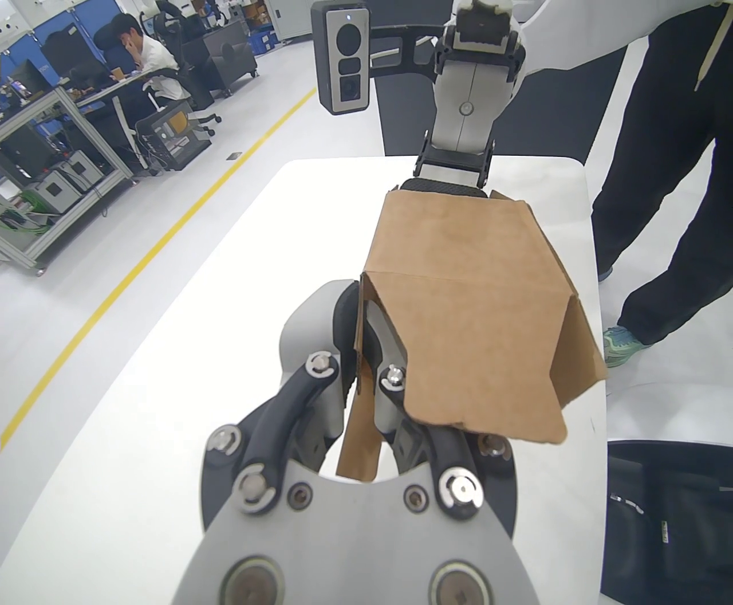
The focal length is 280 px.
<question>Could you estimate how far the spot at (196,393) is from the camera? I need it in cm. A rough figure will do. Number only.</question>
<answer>35</answer>
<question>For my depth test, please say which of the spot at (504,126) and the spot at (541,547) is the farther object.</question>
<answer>spot at (504,126)</answer>
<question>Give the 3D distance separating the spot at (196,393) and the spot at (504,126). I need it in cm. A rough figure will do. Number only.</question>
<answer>113</answer>
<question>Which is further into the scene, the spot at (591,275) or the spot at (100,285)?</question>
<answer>spot at (100,285)</answer>
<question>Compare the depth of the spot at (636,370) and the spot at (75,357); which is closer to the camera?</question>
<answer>spot at (636,370)</answer>
